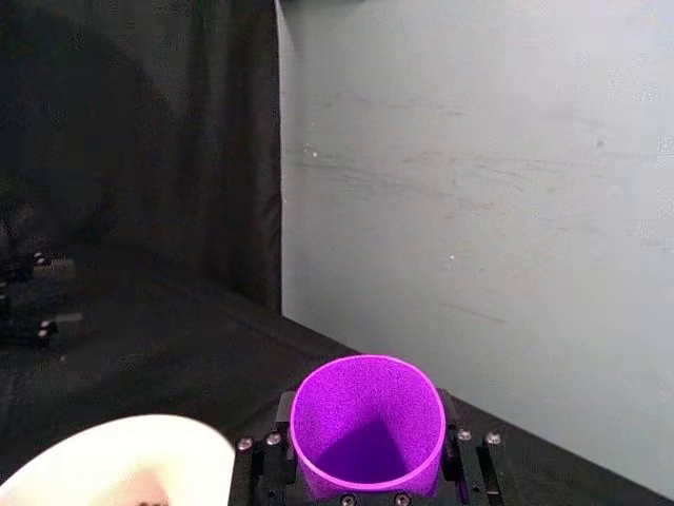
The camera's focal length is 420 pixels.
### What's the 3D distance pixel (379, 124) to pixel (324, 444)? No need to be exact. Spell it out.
Sixty-six centimetres.

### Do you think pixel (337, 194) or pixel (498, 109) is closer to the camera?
Pixel (498, 109).

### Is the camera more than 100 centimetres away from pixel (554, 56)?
No.

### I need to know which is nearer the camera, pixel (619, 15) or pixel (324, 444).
Pixel (324, 444).

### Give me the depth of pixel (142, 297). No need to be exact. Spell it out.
Sixty-one centimetres.

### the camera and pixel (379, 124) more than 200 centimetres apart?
No.

